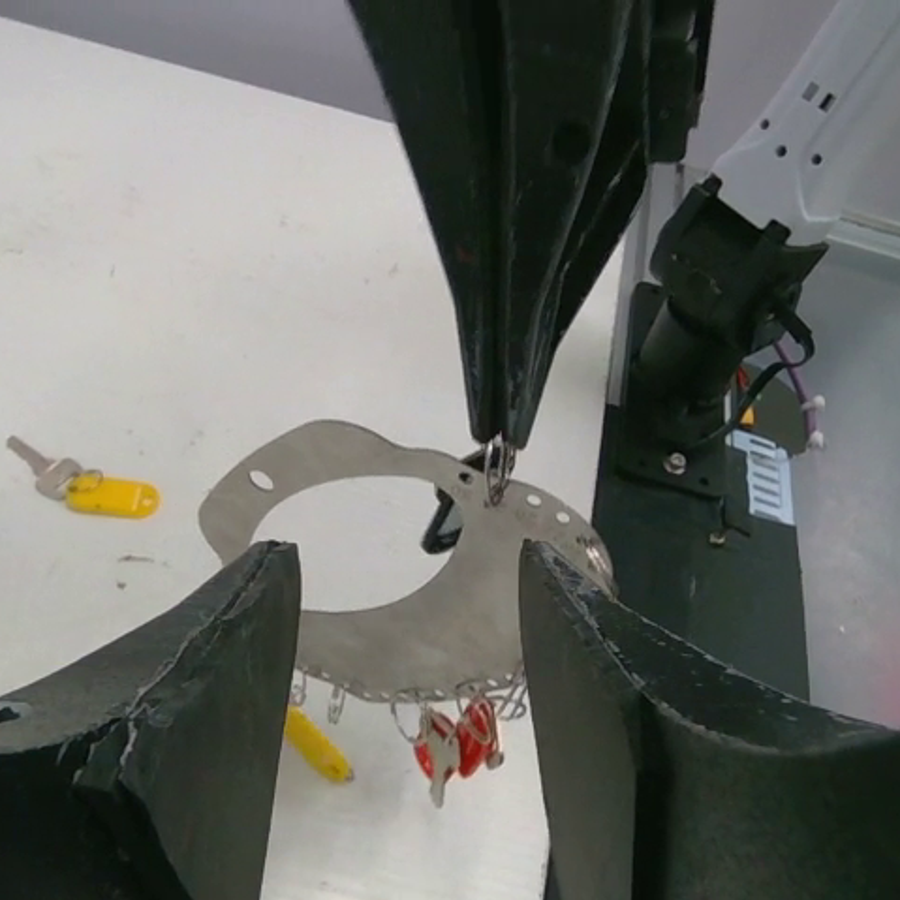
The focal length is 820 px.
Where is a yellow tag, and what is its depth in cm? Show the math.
Location: (108, 496)
Edge pixels: (68, 490), (158, 499)
Apparent size = sqrt((158 - 68)**2 + (499 - 490)**2) = 90 px
Real size ~ 4.7 cm
Distance = focal length * real size / apparent size = 820 * 4.7 / 90 = 42.8 cm
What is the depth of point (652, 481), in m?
0.509
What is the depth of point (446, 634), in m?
0.239
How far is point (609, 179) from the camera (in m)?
0.190
